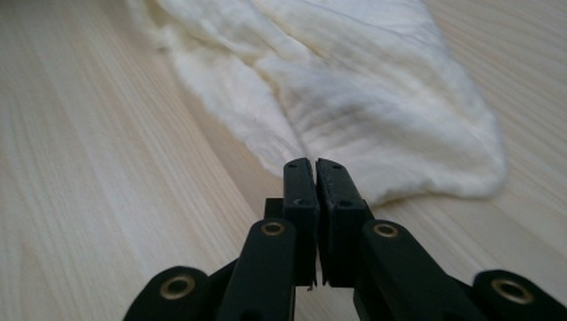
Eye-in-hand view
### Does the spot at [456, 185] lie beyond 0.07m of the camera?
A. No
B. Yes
B.

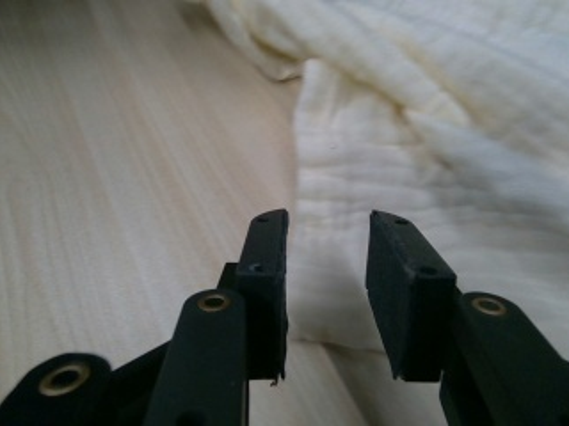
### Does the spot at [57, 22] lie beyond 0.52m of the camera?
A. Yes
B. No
B.

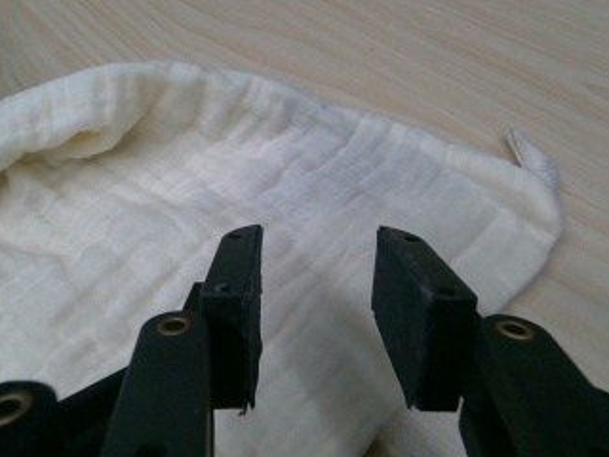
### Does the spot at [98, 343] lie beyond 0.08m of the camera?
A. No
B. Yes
B.

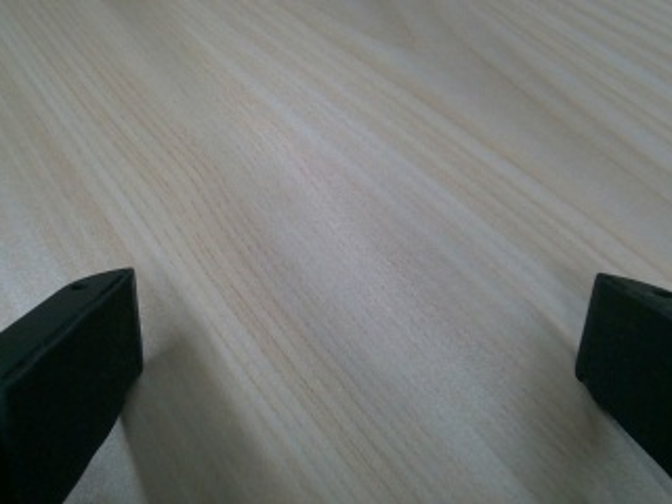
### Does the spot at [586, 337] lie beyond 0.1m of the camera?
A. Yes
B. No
B.

